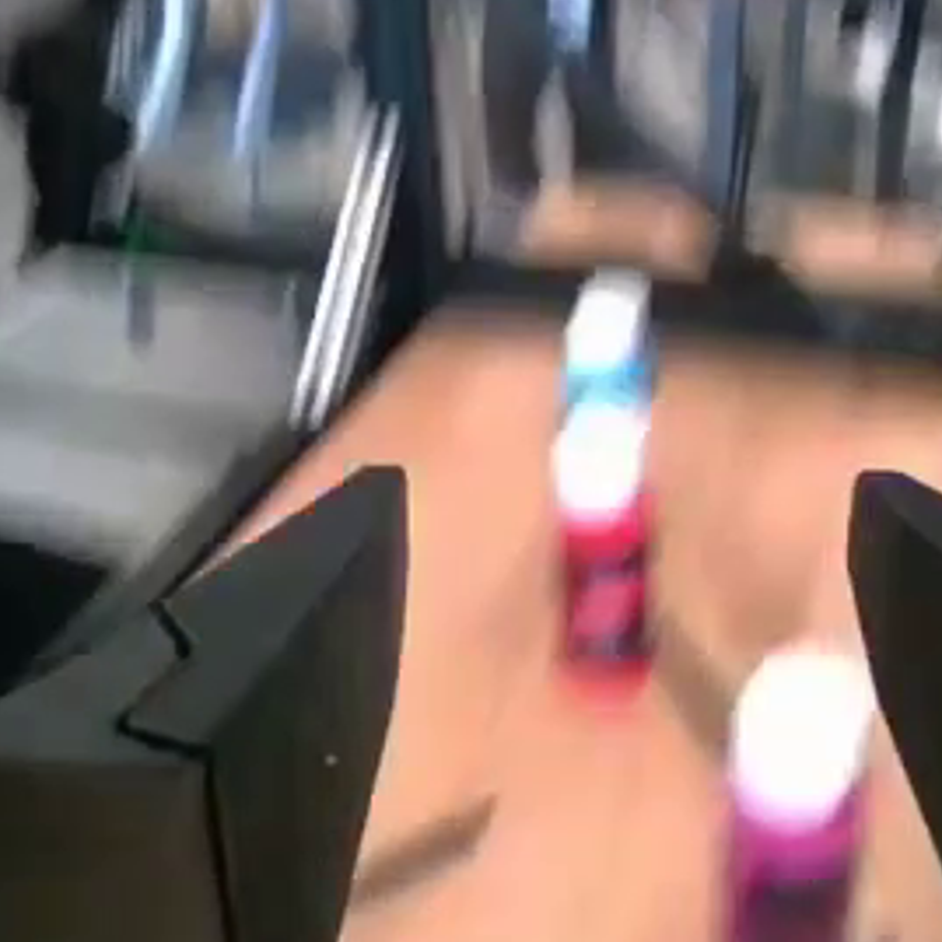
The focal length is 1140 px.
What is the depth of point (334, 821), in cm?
8.1
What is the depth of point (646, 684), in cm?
39.2
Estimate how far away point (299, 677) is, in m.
0.072
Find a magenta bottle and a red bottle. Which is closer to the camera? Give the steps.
Magenta bottle: pixel (807, 695), depth ~ 25.6 cm
Red bottle: pixel (604, 432), depth ~ 35.5 cm
Depths: 25.6 < 35.5
Closer to the camera: magenta bottle
